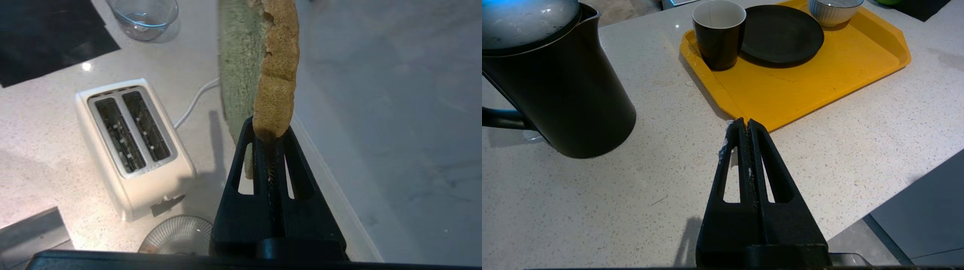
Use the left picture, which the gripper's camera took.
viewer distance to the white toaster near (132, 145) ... 384 mm
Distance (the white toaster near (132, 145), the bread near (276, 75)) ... 357 mm
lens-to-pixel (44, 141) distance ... 471 mm
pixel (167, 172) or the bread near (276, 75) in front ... the bread near (276, 75)
